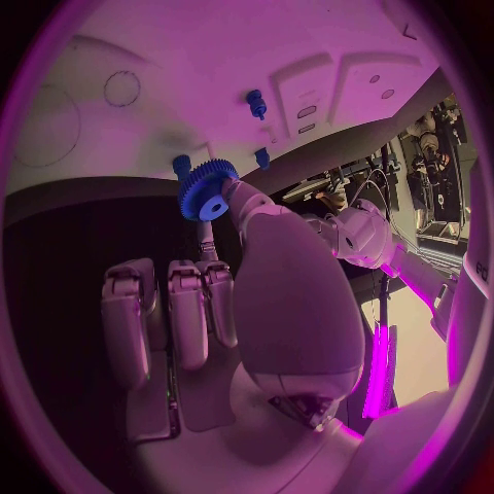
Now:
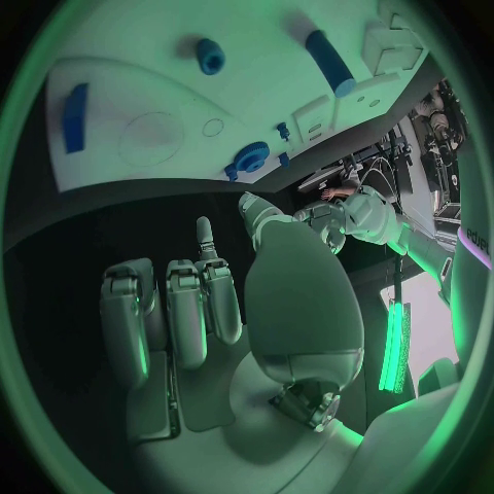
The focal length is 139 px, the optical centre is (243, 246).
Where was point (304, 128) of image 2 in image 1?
[291, 107]
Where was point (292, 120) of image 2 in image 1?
[272, 88]
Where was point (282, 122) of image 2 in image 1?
[255, 90]
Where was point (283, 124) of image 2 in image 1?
[257, 92]
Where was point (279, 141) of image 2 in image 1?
[253, 126]
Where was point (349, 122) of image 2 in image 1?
[351, 118]
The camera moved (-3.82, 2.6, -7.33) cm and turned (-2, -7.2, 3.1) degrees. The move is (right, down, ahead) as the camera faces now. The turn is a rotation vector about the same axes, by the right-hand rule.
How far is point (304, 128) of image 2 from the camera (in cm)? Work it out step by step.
In image 1: (291, 107)
Lens distortion: too large to triangulate
Estimated depth ~ 17.3 cm
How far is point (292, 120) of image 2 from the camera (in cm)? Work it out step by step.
In image 1: (272, 88)
Lens distortion: too large to triangulate
Estimated depth ~ 16.0 cm
